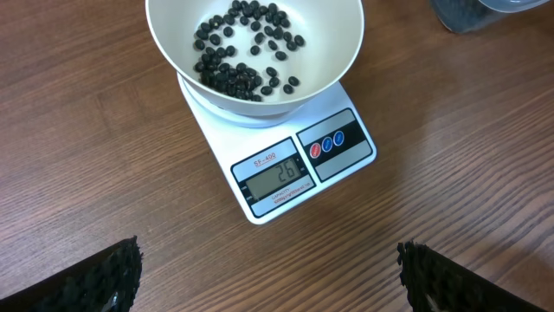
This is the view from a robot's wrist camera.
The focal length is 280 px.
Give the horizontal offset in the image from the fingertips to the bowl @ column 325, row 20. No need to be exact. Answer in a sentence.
Seen from the wrist camera, the bowl @ column 325, row 20 is offset from the fingertips by 2 inches to the right.
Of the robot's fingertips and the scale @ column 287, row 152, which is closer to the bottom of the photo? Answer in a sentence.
The robot's fingertips are closer to the bottom edge than the scale @ column 287, row 152.
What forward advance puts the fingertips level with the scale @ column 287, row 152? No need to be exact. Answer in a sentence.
To be level with the scale, the gripper must still advance 7 inches.
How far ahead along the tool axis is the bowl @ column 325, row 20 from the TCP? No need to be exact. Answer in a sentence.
Depth-wise, along the approach, the bowl @ column 325, row 20 lies in front of the fingers by 9 inches.
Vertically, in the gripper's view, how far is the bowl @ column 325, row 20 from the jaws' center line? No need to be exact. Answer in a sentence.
For the arm to point straight at the bowl @ column 325, row 20, its up/down shift in the gripper's own frame is 3 inches up.
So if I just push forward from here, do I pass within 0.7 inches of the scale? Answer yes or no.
no
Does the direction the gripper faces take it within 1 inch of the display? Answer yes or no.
no
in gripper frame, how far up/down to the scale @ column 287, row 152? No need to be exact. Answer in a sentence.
In the gripper's frame, the vertical correction needed to align with the scale @ column 287, row 152 is 2 inches down.
